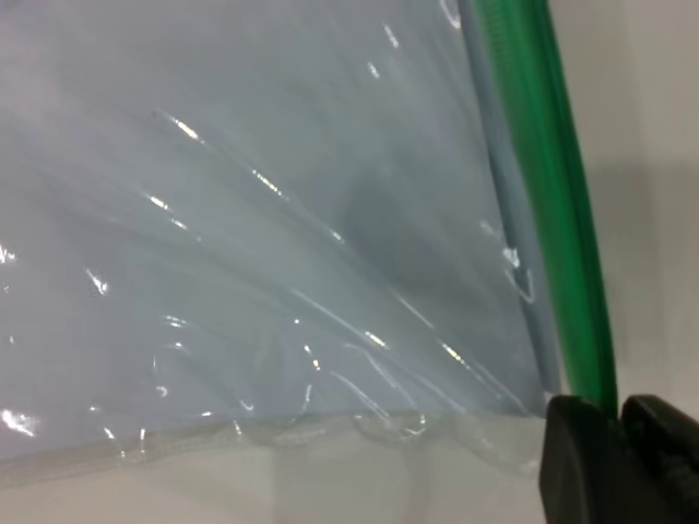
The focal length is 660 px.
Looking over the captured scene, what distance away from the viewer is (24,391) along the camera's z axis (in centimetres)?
16.7

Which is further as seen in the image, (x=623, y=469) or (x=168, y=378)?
(x=168, y=378)

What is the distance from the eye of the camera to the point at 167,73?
0.524 ft

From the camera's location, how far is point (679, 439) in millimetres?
107

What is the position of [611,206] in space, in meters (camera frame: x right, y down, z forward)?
(0.064, -0.015, 0.161)

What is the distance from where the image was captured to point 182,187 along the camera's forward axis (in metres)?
0.16

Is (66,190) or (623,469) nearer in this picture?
(623,469)

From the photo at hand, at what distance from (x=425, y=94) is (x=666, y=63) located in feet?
0.19

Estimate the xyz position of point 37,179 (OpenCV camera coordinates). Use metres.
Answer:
(-0.074, -0.021, 0.163)

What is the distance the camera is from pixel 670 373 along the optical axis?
16.5cm

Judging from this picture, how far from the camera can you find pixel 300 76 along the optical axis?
0.16 metres

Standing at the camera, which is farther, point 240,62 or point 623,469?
point 240,62

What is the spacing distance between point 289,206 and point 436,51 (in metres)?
0.05

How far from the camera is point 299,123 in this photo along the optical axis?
0.512ft

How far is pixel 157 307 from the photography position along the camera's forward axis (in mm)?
161

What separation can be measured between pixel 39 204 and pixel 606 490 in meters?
0.14

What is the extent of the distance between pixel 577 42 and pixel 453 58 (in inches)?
1.19

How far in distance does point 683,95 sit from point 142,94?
12.9 centimetres

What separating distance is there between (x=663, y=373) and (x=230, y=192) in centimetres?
11.4

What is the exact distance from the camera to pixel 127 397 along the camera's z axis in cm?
16.3

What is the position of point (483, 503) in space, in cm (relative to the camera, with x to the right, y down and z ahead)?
(3.4, 5.8, 16.4)
